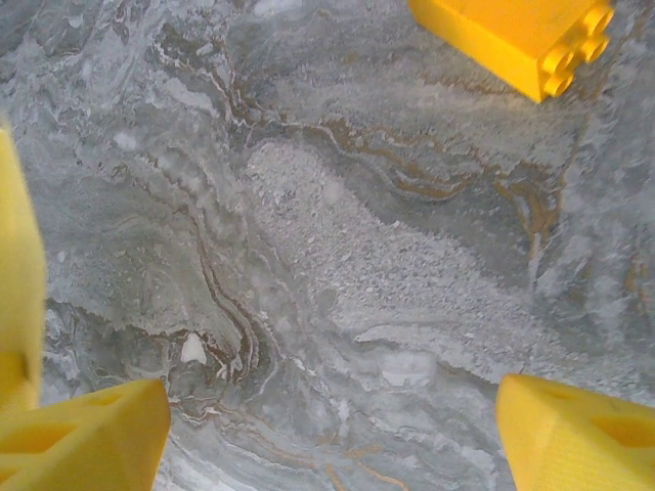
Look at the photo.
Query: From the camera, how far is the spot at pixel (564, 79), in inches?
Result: About 5.8 inches from the camera.
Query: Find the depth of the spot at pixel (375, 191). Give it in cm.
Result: About 19.4 centimetres.
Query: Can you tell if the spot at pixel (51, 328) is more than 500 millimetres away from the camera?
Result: nope
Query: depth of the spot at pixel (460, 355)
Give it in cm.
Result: Roughly 16.3 centimetres from the viewpoint.
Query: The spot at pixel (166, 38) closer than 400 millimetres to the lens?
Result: yep
